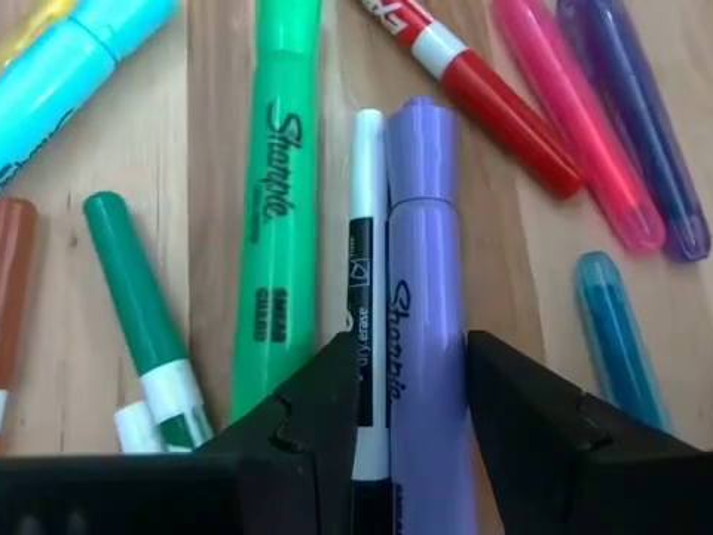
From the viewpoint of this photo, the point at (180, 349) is 10.3 centimeters away.
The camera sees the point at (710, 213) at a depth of 11.4 centimeters.
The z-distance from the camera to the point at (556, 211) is 11.4 centimeters.
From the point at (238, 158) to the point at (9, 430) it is 7.8 centimeters.
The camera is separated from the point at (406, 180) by 10.2 centimeters.
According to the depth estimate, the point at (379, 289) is 10.1 centimeters from the camera.
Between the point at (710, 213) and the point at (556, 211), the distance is 3.8 centimeters.
